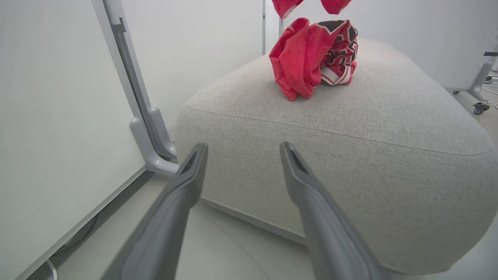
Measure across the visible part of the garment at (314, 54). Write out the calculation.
Actual size ~ 15.0 cm
Endpoints: (272, 66), (357, 43)
Size in pixels = sqrt((357 - 272)**2 + (66 - 43)**2) = 88 px
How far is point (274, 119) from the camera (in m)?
0.314
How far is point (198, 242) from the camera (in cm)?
49.1
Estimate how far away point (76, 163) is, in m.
0.438
